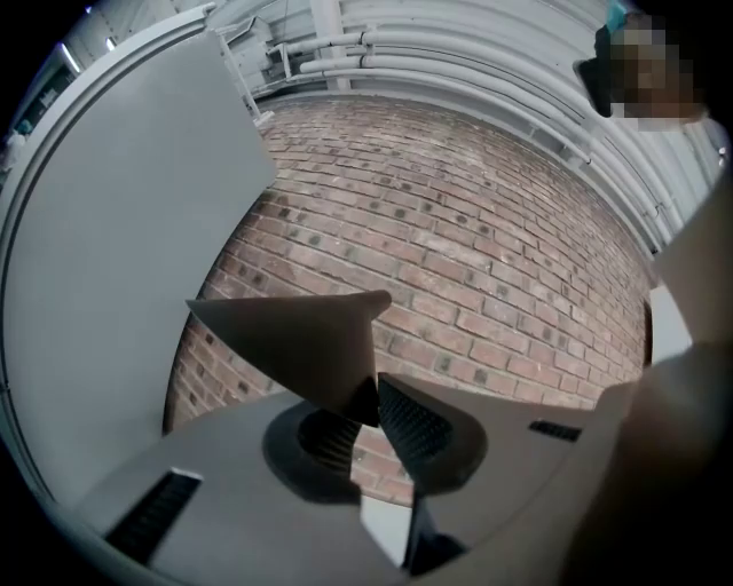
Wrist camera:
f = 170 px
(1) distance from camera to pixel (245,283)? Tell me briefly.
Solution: Pixel (245,283) is at a depth of 45.3cm.
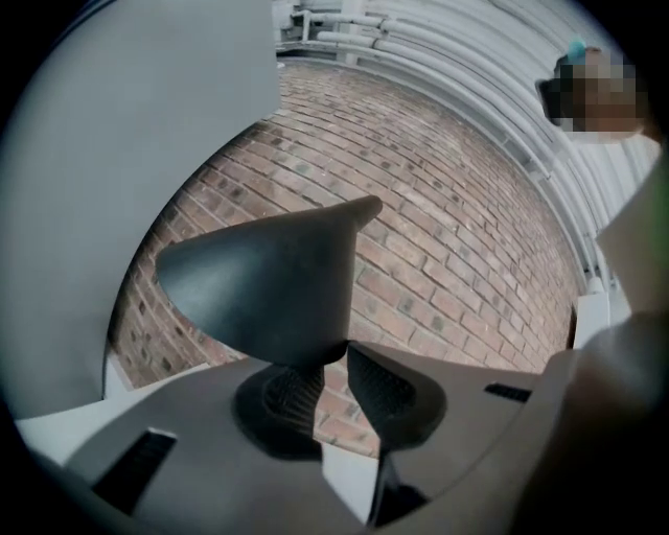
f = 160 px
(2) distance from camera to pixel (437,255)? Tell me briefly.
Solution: Pixel (437,255) is at a depth of 39.0cm.
